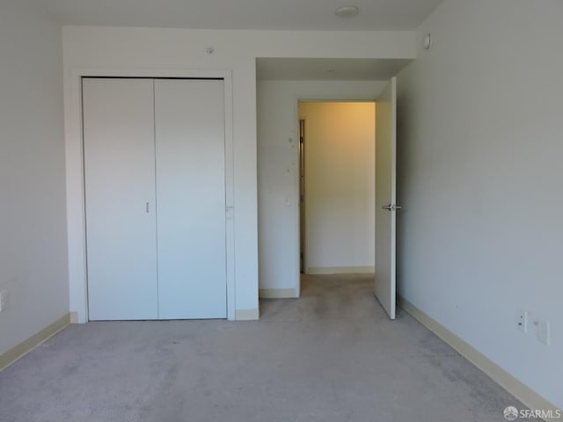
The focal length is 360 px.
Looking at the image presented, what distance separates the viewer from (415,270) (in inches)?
125

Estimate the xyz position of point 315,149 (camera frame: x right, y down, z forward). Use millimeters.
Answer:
(454, -820, 4797)

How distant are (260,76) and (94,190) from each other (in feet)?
6.27

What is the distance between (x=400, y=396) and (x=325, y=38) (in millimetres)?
2762

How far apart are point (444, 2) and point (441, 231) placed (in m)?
1.67

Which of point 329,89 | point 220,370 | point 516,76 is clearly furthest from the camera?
point 329,89

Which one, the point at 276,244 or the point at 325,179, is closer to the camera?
the point at 276,244

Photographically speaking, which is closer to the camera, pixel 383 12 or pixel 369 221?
pixel 383 12

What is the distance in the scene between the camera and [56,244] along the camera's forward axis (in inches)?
113

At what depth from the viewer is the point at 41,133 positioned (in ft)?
8.83

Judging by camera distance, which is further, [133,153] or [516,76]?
[133,153]

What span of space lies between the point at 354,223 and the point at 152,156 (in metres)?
2.82

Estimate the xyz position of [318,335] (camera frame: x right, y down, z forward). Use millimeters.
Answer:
(285, 971, 2791)

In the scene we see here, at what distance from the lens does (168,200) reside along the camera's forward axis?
10.2 ft

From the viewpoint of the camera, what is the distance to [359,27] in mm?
3016

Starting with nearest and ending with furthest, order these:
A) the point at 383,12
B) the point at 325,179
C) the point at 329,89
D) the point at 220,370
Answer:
the point at 220,370, the point at 383,12, the point at 329,89, the point at 325,179

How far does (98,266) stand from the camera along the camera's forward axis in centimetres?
310

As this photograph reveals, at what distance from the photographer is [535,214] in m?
1.77

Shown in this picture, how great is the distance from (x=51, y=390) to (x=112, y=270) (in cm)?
123

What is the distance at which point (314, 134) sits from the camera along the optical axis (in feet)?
15.7

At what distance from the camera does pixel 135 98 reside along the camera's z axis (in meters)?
3.05

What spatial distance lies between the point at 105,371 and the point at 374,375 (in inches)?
65.3

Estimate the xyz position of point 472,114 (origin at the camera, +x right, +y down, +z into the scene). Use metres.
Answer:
(1.22, -0.61, 2.28)
